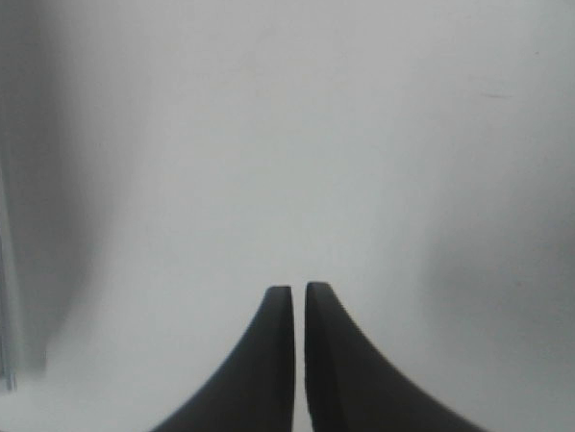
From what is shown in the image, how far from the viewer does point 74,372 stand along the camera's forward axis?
0.281 m

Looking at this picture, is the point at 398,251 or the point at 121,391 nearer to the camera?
the point at 398,251

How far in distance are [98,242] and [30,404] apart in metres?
0.104

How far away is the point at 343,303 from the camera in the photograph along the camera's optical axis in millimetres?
232

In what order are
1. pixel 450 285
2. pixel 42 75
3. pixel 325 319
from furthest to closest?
pixel 42 75, pixel 450 285, pixel 325 319

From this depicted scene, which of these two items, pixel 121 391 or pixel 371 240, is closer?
pixel 371 240

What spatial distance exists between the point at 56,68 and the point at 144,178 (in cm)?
10.2

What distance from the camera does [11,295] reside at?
0.989 feet

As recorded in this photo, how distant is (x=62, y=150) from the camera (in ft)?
0.975

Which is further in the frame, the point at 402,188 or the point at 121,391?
the point at 121,391

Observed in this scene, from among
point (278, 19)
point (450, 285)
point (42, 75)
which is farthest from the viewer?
point (42, 75)

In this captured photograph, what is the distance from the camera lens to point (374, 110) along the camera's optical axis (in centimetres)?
23.4

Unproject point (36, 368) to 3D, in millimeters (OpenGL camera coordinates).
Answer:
(-149, -90, -292)

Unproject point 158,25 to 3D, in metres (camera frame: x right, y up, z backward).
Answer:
(-0.076, 0.113, -0.281)

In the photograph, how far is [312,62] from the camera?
246mm

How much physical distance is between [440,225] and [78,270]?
20.5 cm

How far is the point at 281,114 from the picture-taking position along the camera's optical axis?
249 millimetres

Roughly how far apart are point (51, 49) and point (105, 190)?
0.105 m

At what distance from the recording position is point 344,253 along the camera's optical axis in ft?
0.765

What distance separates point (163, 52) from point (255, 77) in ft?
0.206

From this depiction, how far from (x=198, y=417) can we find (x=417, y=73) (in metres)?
0.203

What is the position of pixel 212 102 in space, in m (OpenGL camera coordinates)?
(-0.042, 0.063, -0.263)

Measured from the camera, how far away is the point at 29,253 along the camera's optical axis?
29.9 cm
